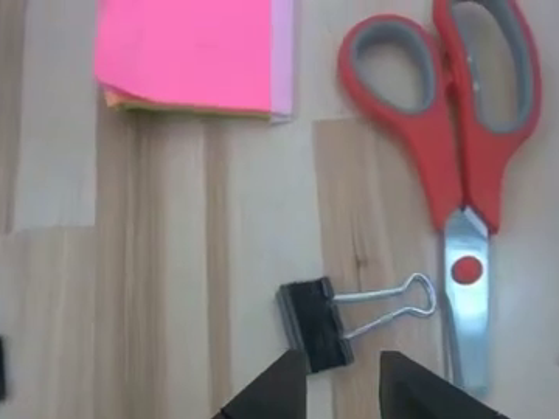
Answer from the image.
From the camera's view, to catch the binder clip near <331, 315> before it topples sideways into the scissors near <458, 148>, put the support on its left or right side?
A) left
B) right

B

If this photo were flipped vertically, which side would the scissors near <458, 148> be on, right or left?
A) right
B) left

A

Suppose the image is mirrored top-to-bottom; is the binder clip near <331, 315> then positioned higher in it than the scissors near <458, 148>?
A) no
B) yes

B

